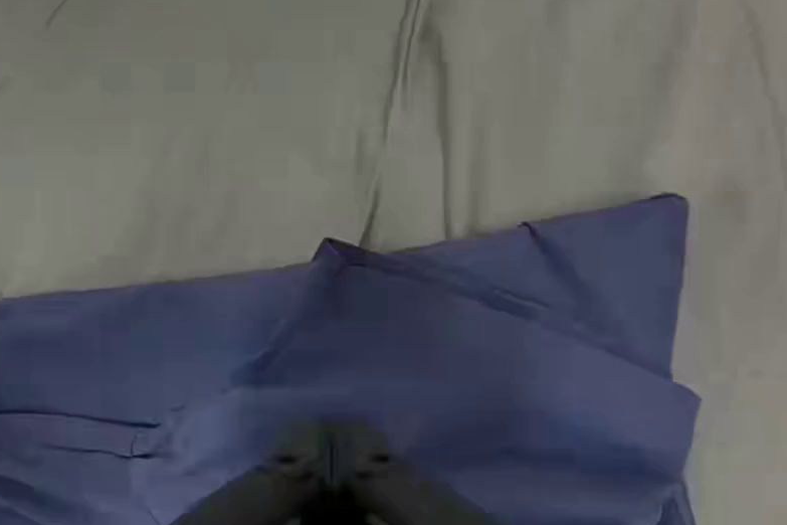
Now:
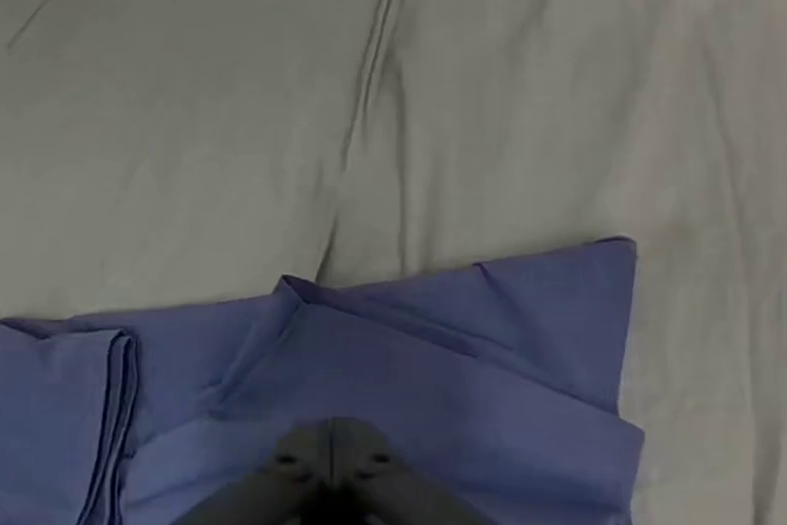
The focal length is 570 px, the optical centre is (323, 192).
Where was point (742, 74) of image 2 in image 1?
[784, 37]
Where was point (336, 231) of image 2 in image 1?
[379, 195]
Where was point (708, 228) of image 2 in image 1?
[757, 190]
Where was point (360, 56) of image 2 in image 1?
[398, 26]
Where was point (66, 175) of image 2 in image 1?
[102, 153]
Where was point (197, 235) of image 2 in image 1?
[236, 207]
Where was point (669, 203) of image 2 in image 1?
[718, 165]
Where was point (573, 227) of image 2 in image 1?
[621, 190]
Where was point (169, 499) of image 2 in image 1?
[208, 473]
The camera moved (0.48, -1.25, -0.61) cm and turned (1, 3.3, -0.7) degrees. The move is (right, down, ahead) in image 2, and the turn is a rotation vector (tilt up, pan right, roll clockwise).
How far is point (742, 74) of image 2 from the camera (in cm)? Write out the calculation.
Same point in image 1: (784, 37)
Lens distortion: too large to triangulate
Depth ~ 27.3 cm
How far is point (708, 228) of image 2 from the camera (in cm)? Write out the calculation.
Same point in image 1: (757, 190)
Lens distortion: too large to triangulate
Depth ~ 23.4 cm
